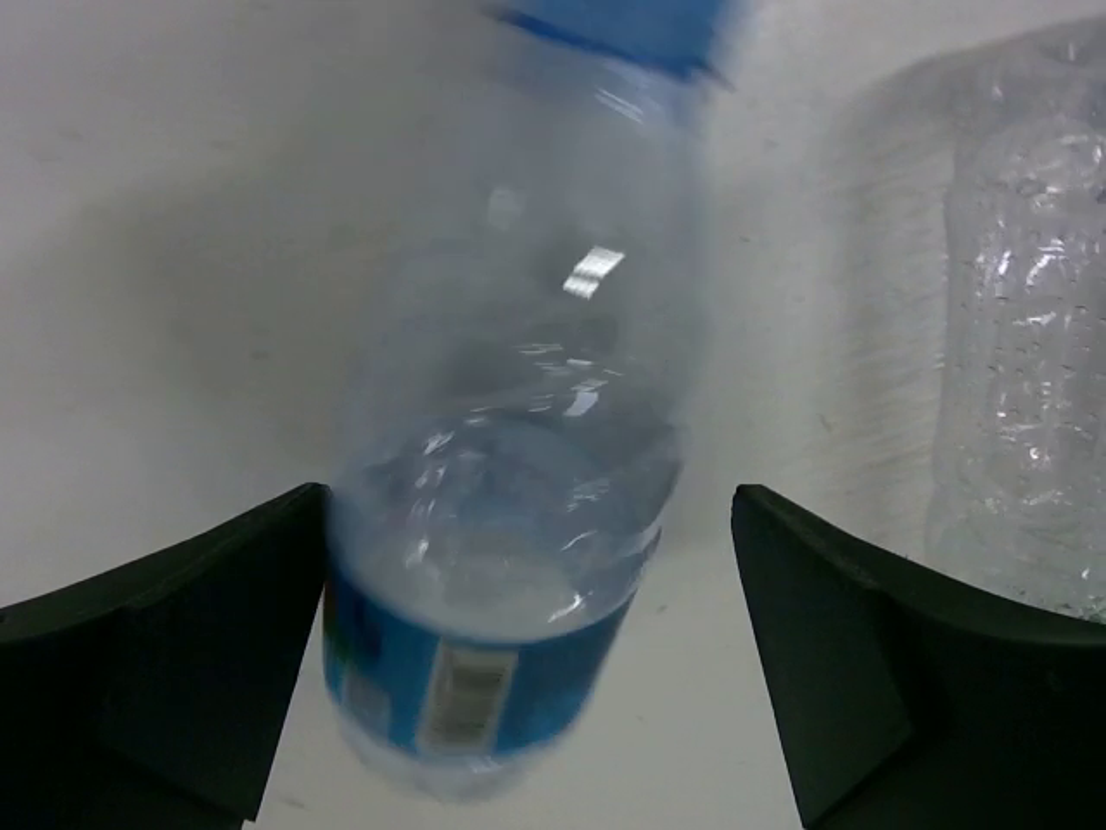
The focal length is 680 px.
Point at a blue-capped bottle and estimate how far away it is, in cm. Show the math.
Pixel: (536, 327)
Edges: (367, 357), (677, 418)
Size in the image = √((677 − 367)² + (418 − 357)²) = 316 px
Actual size ≈ 7.8 cm
Distance = focal length × actual size / size in the image = 680 × 7.8 / 316 = 16.8 cm
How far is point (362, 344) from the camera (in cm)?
16.1
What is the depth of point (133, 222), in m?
0.14
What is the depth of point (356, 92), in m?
0.13
